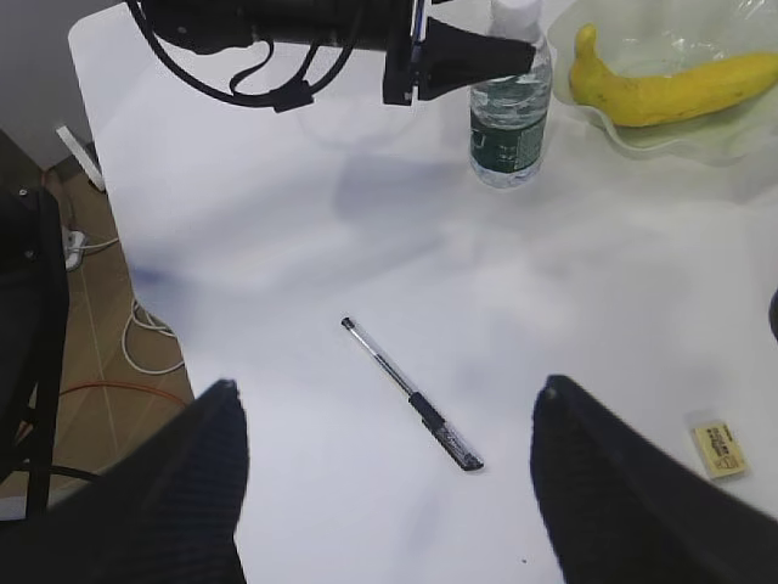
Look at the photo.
Input: How far away from the fingertips is the bottle, in millimeters? Tell me briefly.
Output: The bottle sits 365 mm from the gripper's fingertips.
